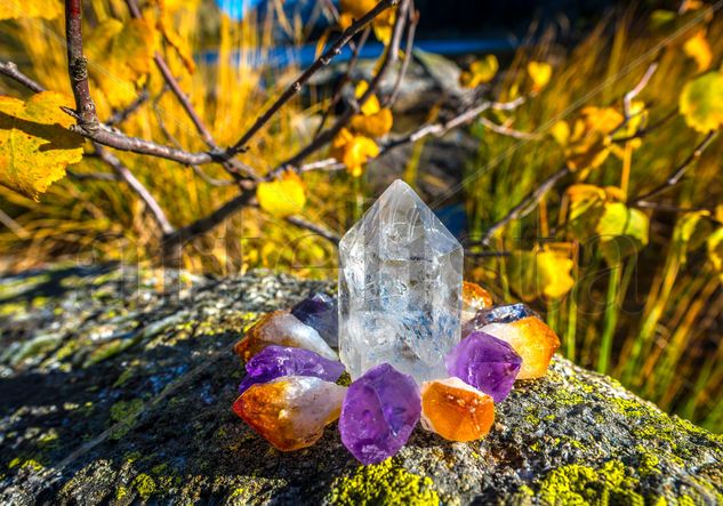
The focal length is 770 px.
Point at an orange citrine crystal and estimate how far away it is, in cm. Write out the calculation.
Pixel: (290, 409)
Opposite edges: (238, 415), (340, 404)
Size in the image = √((340 - 238)² + (415 - 404)²) = 103 px
True size ≈ 3.8 cm
Depth = focal length · true size / size in the image = 770 · 3.8 / 103 = 28.4 cm
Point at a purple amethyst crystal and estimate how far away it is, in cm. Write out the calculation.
Pixel: (288, 366)
Opposite edges: (246, 368), (340, 363)
Size in the image = √((340 - 246)² + (368 - 363)²) = 94 px
True size ≈ 3.7 cm
Depth = focal length · true size / size in the image = 770 · 3.7 / 94 = 30.3 cm
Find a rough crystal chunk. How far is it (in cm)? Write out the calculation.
Pixel: (399, 288)
Opposite edges: (396, 368), (401, 183)
Size in the image = √((401 - 396)² + (368 - 183)²) = 185 px
True size ≈ 7.1 cm
Depth = focal length · true size / size in the image = 770 · 7.1 / 185 = 29.6 cm
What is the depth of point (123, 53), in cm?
38.1
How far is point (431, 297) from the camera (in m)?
0.294
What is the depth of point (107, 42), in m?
0.382
